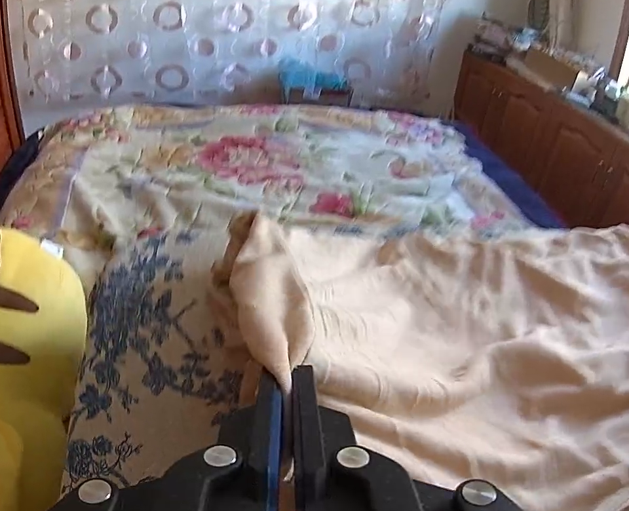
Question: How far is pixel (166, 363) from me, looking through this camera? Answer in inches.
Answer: 8.3 inches

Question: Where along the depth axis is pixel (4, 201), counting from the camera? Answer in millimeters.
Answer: 690 millimeters

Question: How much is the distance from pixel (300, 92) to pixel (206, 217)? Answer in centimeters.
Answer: 119.5 centimeters

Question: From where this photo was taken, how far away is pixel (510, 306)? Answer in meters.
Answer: 0.253 meters

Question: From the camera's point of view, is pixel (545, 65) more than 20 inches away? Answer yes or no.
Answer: Yes

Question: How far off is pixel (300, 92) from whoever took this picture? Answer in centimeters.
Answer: 172.5 centimeters

